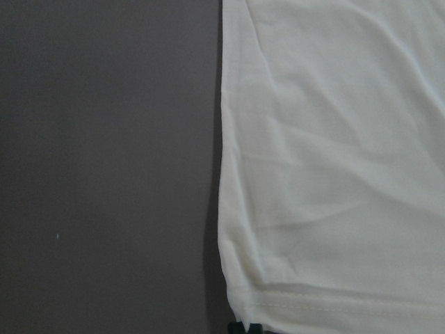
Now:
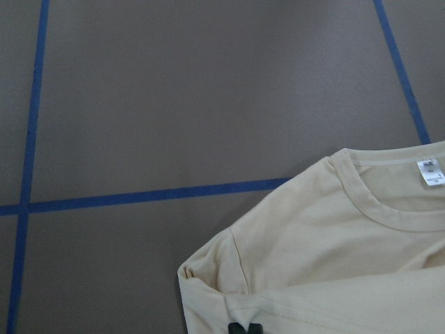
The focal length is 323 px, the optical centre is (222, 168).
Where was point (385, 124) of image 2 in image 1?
out of view
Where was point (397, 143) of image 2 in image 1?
out of view
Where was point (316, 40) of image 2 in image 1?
out of view
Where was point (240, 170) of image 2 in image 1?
out of view
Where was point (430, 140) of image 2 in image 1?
out of view
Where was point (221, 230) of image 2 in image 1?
out of view
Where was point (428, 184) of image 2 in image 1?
out of view
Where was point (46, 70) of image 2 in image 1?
out of view
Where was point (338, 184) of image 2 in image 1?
out of view
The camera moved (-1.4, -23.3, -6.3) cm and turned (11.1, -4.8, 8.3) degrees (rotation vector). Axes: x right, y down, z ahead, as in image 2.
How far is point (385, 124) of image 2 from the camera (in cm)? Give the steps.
Same point in image 1: out of view, so can't triangulate
Estimated depth ~ 33.0 cm
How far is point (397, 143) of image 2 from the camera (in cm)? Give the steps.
Same point in image 1: out of view, so can't triangulate
Estimated depth ~ 32.4 cm
